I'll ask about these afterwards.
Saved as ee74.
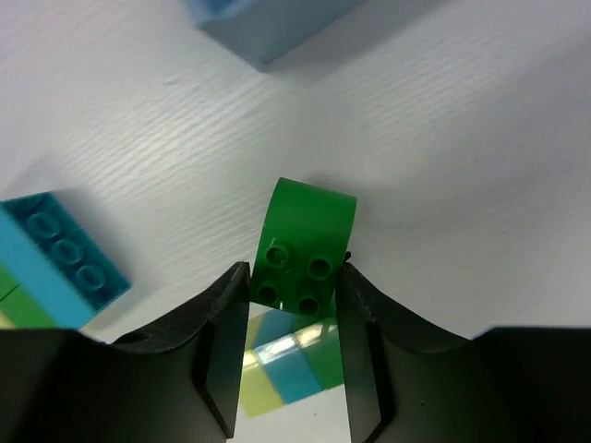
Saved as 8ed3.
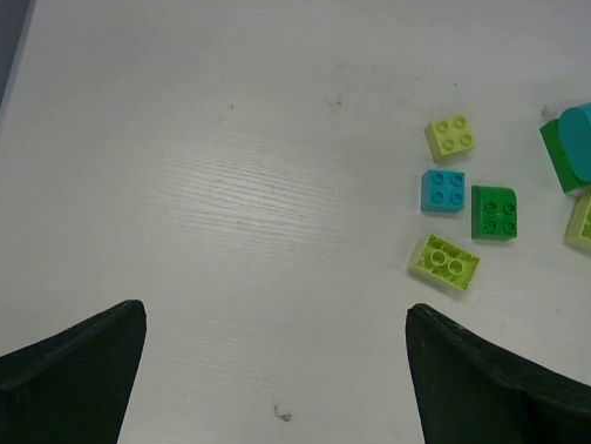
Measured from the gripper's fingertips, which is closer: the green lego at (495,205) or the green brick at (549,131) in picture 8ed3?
The green lego
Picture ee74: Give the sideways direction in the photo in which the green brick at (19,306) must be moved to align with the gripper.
Right
